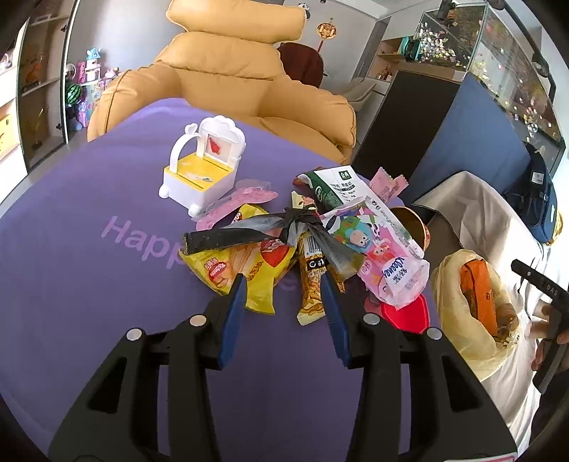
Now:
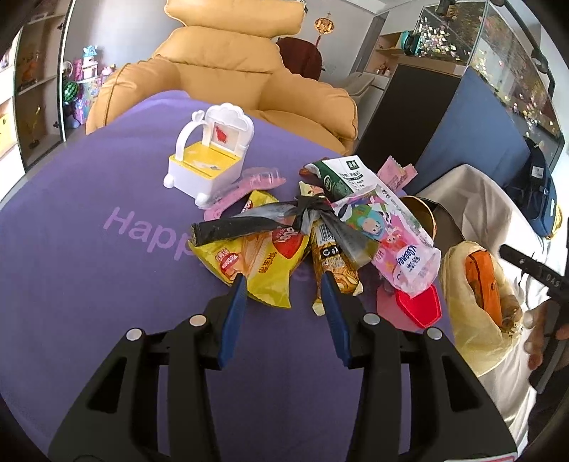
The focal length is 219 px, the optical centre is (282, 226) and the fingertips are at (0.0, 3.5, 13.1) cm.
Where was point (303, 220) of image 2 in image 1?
[290, 232]
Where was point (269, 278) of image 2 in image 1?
[255, 286]
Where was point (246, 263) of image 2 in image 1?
[234, 271]
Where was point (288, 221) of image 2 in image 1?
[275, 233]
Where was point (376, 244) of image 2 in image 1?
[361, 257]
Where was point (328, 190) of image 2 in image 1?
[320, 200]
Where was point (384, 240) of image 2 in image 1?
[371, 252]
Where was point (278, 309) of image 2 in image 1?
[262, 315]
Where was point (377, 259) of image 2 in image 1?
[363, 272]
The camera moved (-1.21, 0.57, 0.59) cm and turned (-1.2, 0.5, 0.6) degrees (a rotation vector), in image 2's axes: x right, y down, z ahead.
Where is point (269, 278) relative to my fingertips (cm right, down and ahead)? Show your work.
Match in image 1: (255, 286)
Lens distortion: too large to triangulate
Depth ≈ 14.4 cm
Right of the camera = (x − centre x) × depth ÷ focal length = (269 − 282) × 14.4 ÷ 219 = -0.9 cm
Down from the camera = (y − centre y) × depth ÷ focal length = (278 − 226) × 14.4 ÷ 219 = 3.4 cm
Offset = (right, down, depth) − fingertips = (-0.9, 3.4, 14.4) − (0.0, 3.5, 13.1) = (-0.9, -0.1, 1.3) cm
Between the fingers? maybe
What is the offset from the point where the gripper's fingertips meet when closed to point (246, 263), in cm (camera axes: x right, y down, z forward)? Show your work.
Match in image 1: (234, 271)
Lens distortion: too large to triangulate
Depth ≈ 15.0 cm
Right of the camera = (x − centre x) × depth ÷ focal length = (246 − 282) × 15.0 ÷ 219 = -2.5 cm
Down from the camera = (y − centre y) × depth ÷ focal length = (263 − 226) × 15.0 ÷ 219 = 2.5 cm
Offset = (right, down, depth) − fingertips = (-2.5, 2.5, 15.0) − (0.0, 3.5, 13.1) = (-2.5, -1.0, 1.9) cm
Between the fingers? no
